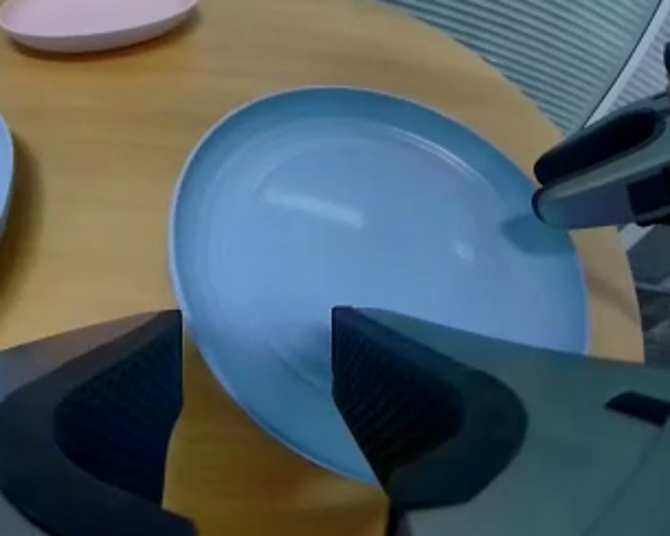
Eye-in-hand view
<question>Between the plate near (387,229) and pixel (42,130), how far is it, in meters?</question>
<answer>0.264 meters</answer>
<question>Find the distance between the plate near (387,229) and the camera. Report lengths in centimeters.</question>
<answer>17.0 centimeters</answer>
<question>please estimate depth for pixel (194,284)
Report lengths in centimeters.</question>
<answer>15.0 centimeters</answer>
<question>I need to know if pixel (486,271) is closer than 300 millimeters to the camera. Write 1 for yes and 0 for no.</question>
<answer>1</answer>
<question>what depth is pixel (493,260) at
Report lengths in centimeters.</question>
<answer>18.2 centimeters</answer>
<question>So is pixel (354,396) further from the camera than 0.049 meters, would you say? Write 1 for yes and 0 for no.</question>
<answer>1</answer>
